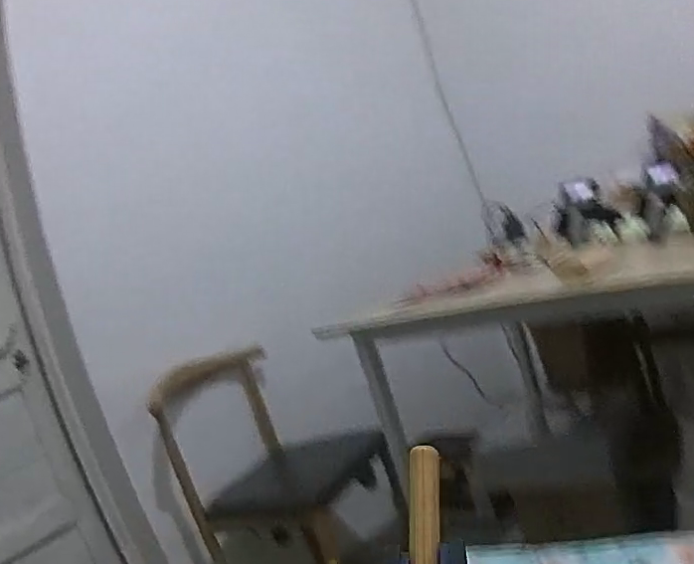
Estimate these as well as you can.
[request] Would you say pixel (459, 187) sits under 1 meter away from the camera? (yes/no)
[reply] No.
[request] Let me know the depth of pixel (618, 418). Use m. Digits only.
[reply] 1.10
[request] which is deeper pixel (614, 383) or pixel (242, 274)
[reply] pixel (242, 274)
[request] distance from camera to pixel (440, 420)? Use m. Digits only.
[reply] 2.09
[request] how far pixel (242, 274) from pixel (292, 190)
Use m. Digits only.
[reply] 0.33
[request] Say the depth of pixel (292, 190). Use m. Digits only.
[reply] 1.86
